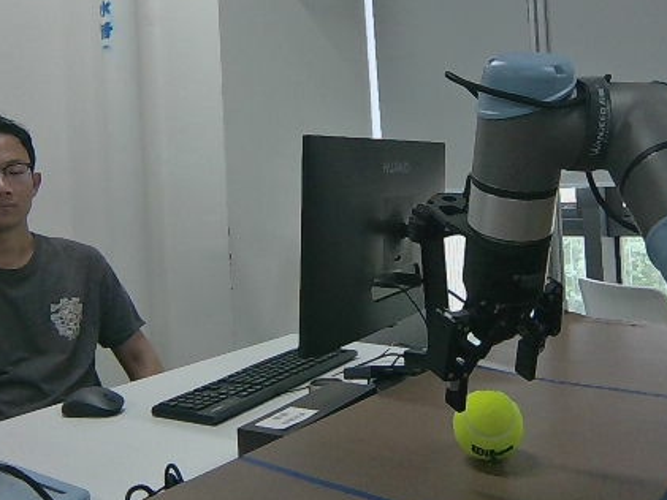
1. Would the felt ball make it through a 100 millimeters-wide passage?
Yep.
